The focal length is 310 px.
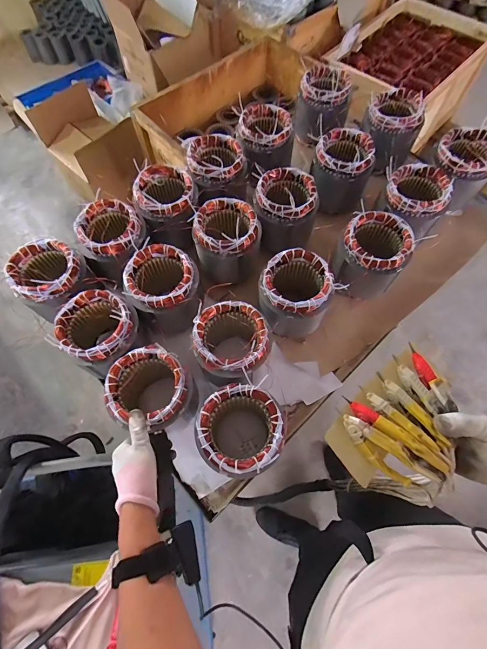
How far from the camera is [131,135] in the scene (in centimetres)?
159.6

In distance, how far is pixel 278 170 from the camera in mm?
775

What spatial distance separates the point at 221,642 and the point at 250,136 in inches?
69.54

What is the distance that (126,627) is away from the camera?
1.040 feet

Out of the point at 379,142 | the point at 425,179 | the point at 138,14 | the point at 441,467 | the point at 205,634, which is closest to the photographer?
the point at 441,467

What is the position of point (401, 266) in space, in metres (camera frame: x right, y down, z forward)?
(0.346, -0.125, 0.682)

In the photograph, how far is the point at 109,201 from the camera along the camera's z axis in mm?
724

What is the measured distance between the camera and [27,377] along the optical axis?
1.657m

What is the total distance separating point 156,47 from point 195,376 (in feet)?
7.002

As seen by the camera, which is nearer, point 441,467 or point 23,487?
point 441,467

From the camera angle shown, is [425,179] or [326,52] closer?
[425,179]

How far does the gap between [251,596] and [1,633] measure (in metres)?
0.967

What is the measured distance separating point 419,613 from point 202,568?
1127 mm

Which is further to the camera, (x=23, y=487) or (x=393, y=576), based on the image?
(x=23, y=487)

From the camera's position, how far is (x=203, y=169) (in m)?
0.775

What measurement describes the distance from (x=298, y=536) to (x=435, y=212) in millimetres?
1190

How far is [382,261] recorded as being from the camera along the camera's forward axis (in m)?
0.649

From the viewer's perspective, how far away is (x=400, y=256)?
0.660 metres

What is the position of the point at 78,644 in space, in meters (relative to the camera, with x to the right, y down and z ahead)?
(-0.250, 0.487, 0.460)

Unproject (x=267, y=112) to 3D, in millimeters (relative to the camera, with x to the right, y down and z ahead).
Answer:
(68, -597, 894)

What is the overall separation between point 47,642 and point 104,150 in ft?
5.889

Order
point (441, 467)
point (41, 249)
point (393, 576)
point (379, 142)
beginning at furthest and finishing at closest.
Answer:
point (379, 142), point (41, 249), point (441, 467), point (393, 576)

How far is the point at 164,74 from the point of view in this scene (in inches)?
75.17
